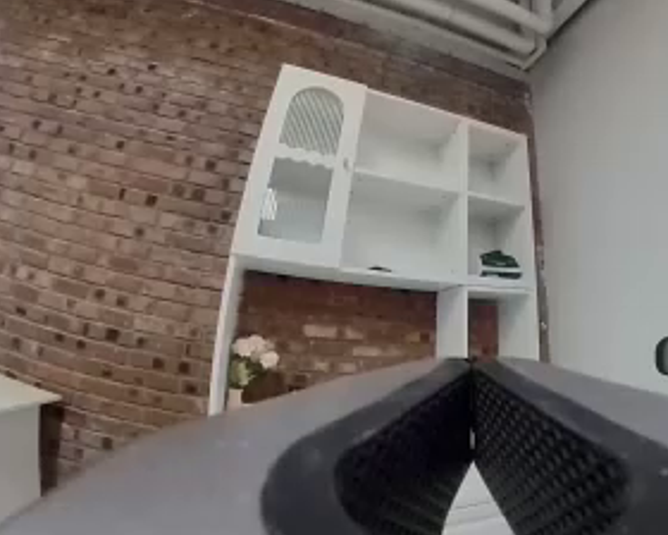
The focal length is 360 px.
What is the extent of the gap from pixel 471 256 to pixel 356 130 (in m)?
0.680

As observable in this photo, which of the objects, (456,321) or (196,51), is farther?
(196,51)

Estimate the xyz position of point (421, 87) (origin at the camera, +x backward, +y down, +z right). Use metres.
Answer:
(-1.618, -0.902, 0.400)

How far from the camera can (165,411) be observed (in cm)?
128.2

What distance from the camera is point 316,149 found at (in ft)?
3.762

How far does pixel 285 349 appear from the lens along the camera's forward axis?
1.367m

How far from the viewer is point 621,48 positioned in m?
1.019

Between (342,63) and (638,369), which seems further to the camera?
(342,63)

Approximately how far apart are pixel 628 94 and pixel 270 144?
144.9cm

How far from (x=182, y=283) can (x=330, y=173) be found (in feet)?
2.189

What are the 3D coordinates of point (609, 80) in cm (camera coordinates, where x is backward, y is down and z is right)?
(-111.7, -81.0, 120.2)

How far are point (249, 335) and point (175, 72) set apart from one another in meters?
1.104

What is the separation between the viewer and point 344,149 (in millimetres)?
1148

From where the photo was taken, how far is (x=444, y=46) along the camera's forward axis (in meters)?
1.643

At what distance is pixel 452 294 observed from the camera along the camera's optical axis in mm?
1239

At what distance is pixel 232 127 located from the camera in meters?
1.448

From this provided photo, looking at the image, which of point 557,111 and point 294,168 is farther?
point 557,111

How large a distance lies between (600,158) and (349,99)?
3.683 feet

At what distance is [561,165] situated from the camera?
146.9cm

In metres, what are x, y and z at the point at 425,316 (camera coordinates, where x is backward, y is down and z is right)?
(-1.449, 0.207, 0.358)

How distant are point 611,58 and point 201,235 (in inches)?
75.26
